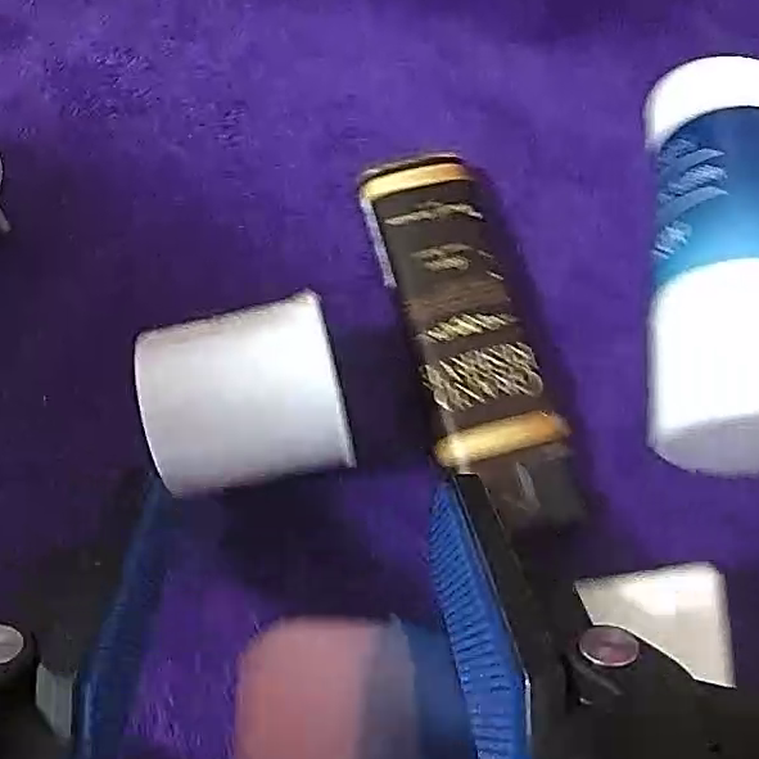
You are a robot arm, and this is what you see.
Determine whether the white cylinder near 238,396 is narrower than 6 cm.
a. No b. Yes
b.
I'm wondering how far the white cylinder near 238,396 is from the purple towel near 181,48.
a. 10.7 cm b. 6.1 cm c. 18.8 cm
a.
